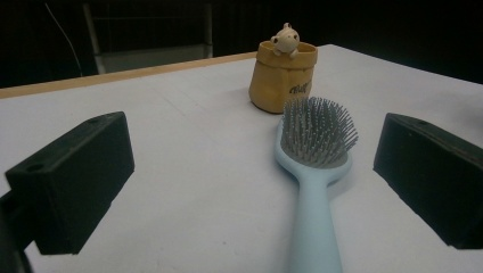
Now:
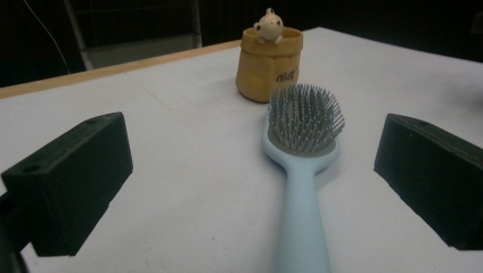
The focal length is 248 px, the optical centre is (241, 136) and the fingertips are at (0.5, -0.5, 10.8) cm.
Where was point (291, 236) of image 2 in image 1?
[304, 243]
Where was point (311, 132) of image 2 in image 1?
[325, 143]
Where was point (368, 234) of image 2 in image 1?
[379, 247]
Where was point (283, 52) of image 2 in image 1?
[297, 65]
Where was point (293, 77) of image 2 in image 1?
[305, 90]
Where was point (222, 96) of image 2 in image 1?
[234, 105]
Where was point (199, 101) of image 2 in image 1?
[212, 109]
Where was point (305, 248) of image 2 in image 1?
[319, 256]
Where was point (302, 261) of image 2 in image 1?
[316, 268]
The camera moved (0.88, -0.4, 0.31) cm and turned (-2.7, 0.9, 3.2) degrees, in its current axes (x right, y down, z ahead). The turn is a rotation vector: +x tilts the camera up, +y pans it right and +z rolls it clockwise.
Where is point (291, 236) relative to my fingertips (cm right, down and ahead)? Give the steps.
Match in image 1: (304, 243)
Lens distortion: small
Corrected for the turn = (304, 243) rotated by (2.7, -0.9, -3.2) degrees = (304, 226)
Shift in x = 304 − 291 = 13 px
Pixels from centre = 304 − 241 = 63 px
Depth = (focal length × move right − pixels from centre × move ahead) / shift = (248 × 0.88 − 63 × 0.31) / 13 = (218.24 − 19.53) / 13 = 198.71 / 13 = 15.3 cm
Right of the camera = (x − centre x) × depth / focal length = (291 − 241) × 15.3 / 248 = 3.1 cm
Down from the camera = (y − centre y) × depth / focal length = (236 − 136) × 15.3 / 248 = 6.2 cm
From the fingertips = (right, down, depth) − fingertips = (3.1, 6.2, 15.3) − (0.5, -0.5, 10.8) = (2.6, 6.7, 4.5) cm
Between the fingers? no
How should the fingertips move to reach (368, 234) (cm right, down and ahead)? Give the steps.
Match in image 1: (379, 247)
Lens distortion: small
Corrected for the turn = (379, 247) rotated by (2.7, -0.9, -3.2) degrees = (377, 225)
Shift in x = 377 − 368 = 9 px, too small to triangulate
Depth ≈ 16.7 cm
Right of the camera = (x − centre x) × depth / focal length = (368 − 241) × 16.7 / 248 = 8.6 cm
Down from the camera = (y − centre y) × depth / focal length = (234 − 136) × 16.7 / 248 = 6.6 cm
From the fingertips = (right, down, depth) − fingertips = (8.6, 6.6, 16.7) − (0.5, -0.5, 10.8) = (8.1, 7.1, 5.9) cm
Between the fingers? no
